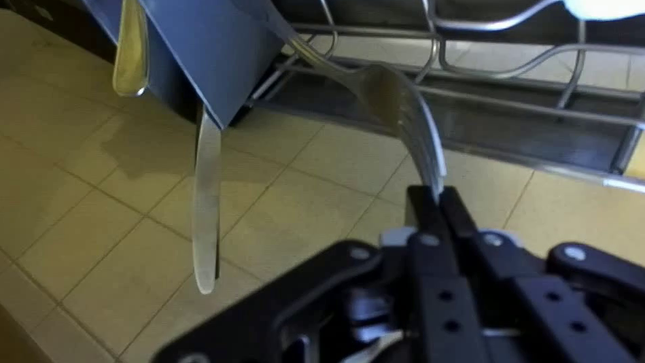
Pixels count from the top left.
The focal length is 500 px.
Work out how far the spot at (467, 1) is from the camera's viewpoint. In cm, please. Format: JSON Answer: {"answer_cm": 28.2}
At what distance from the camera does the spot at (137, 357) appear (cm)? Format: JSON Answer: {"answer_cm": 40.6}
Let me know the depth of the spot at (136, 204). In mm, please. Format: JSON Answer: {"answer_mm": 538}
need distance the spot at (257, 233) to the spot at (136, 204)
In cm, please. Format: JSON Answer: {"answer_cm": 16.7}
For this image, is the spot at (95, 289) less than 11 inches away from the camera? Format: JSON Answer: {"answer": false}
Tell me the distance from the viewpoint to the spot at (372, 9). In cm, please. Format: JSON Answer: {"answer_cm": 33.3}
